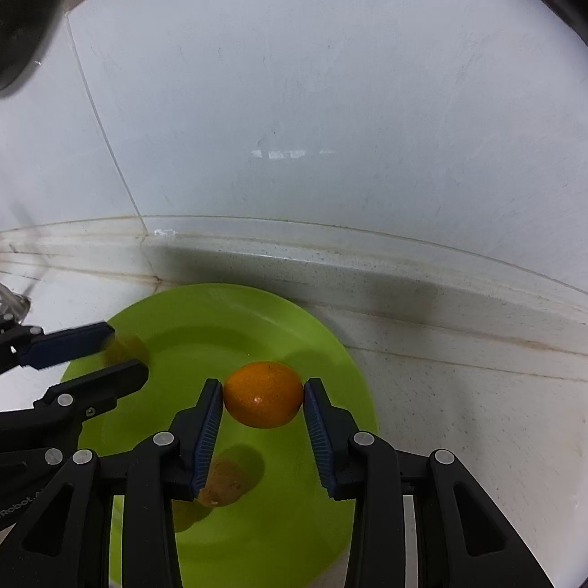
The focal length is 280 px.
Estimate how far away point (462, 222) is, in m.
0.125
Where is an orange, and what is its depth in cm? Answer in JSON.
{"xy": [264, 392], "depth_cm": 10.6}
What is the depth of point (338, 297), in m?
0.191
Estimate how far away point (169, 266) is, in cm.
22.1
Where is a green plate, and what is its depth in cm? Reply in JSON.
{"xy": [277, 538], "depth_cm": 10.9}
